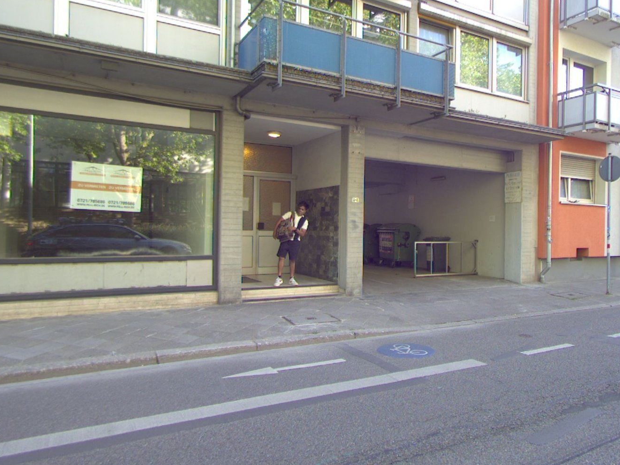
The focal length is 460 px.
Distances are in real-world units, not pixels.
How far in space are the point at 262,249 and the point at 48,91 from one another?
549cm

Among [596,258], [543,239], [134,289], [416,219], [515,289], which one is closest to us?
[134,289]

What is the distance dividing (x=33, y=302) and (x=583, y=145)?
44.0 feet

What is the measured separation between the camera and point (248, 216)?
11081 mm

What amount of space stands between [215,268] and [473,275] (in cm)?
712

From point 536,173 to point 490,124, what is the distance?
2.94 meters

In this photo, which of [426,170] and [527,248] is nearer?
[527,248]

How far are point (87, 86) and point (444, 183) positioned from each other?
10.4 metres

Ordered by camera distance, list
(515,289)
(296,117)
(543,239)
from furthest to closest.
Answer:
(543,239)
(515,289)
(296,117)

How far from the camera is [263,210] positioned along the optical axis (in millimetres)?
11257

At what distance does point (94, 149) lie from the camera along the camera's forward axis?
1371cm

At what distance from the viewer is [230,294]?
8356 millimetres

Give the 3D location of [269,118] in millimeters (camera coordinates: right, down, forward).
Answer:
(-771, -2140, 9091)

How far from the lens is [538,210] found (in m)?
11.9

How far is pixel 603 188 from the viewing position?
42.6 ft

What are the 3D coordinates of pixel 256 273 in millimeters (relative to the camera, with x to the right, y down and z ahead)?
(-1270, 937, 11215)

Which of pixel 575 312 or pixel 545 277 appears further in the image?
pixel 545 277

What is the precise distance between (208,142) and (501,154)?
787 cm

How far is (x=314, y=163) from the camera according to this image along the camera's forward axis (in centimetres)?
1056

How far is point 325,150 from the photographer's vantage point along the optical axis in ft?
33.0

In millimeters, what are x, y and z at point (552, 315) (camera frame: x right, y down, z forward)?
(4344, 1430, 8037)

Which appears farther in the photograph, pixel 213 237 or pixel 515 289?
pixel 515 289

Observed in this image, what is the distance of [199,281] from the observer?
326 inches
